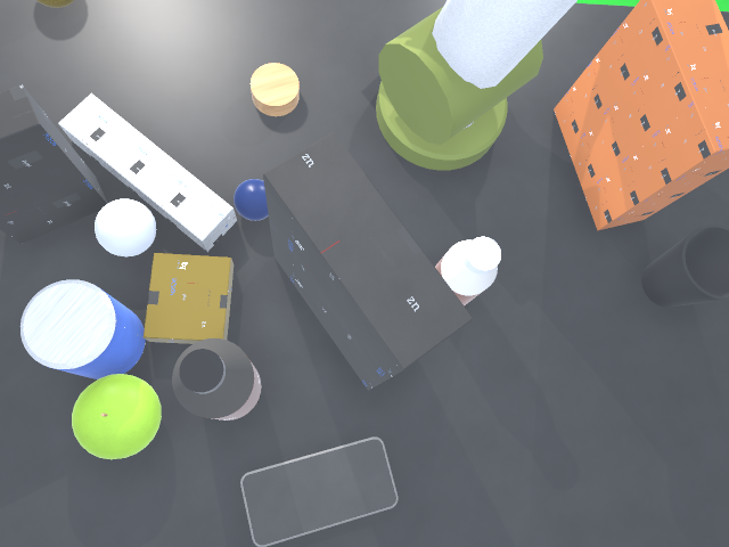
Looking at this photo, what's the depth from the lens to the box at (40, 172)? 520 millimeters
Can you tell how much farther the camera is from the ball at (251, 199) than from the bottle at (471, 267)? 87 millimeters
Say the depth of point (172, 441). 584 millimeters
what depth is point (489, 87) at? 570 millimeters
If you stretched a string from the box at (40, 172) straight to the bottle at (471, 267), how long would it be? 375 millimeters
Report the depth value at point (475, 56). 514 millimeters
